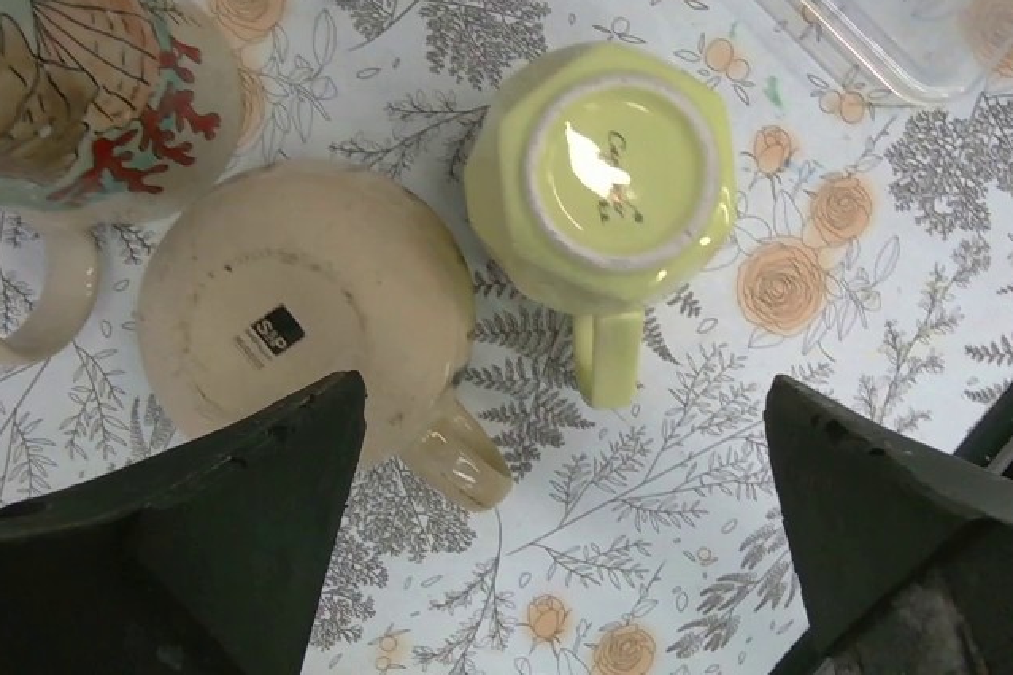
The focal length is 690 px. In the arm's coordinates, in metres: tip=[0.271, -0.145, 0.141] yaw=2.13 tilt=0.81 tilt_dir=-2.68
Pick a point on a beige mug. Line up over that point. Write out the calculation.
Beige mug: at (307, 285)
Where the gripper would land: (530, 324)
Offset right in the picture ≈ -0.064 m
Offset up in the picture ≈ 0.020 m
Picture right, in the arm's axes = (cos(yaw), sin(yaw)) = (cos(2.13), sin(2.13)) = (-0.531, 0.848)
Picture up, in the arm's axes = (-sin(yaw), cos(yaw)) = (-0.848, -0.531)
Move = offset right × picture right + offset up × picture up = -0.064 × (-0.531, 0.848) + 0.020 × (-0.848, -0.531) = (0.017, -0.065) m
Goal = tip + move = (0.271, -0.145) + (0.017, -0.065) = (0.288, -0.210) m
Distance to move = √(0.017² + (-0.065)²) = 0.067 m
Lined up before the move (within 0.02 m)? 0.067 ≥ 0.02, so no
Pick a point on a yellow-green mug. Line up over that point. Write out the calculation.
Yellow-green mug: at (602, 170)
Where the gripper would land: (530, 324)
Offset right in the picture ≈ 0.012 m
Offset up in the picture ≈ 0.049 m
Picture right, in the arm's axes = (cos(yaw), sin(yaw)) = (cos(2.13), sin(2.13)) = (-0.531, 0.848)
Picture up, in the arm's axes = (-sin(yaw), cos(yaw)) = (-0.848, -0.531)
Move = offset right × picture right + offset up × picture up = 0.012 × (-0.531, 0.848) + 0.049 × (-0.848, -0.531) = (-0.048, -0.016) m
Goal = tip + move = (0.271, -0.145) + (-0.048, -0.016) = (0.223, -0.161) m
Distance to move = √((-0.048)² + (-0.016)²) = 0.051 m
Lined up before the move (within 0.02 m)? 0.051 ≥ 0.02, so no
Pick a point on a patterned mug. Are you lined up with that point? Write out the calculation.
Patterned mug: at (69, 111)
Where the gripper would land: (530, 324)
Offset right in the picture ≈ -0.120 m
Offset up in the picture ≈ 0.063 m
Picture right, in the arm's axes = (cos(yaw), sin(yaw)) = (cos(2.13), sin(2.13)) = (-0.531, 0.848)
Picture up, in the arm's axes = (-sin(yaw), cos(yaw)) = (-0.848, -0.531)
Move = offset right × picture right + offset up × picture up = -0.120 × (-0.531, 0.848) + 0.063 × (-0.848, -0.531) = (0.010, -0.135) m
Goal = tip + move = (0.271, -0.145) + (0.010, -0.135) = (0.281, -0.280) m
Distance to move = √(0.010² + (-0.135)²) = 0.135 m
Lined up (within 0.02 m)? 0.135 ≥ 0.02, so no
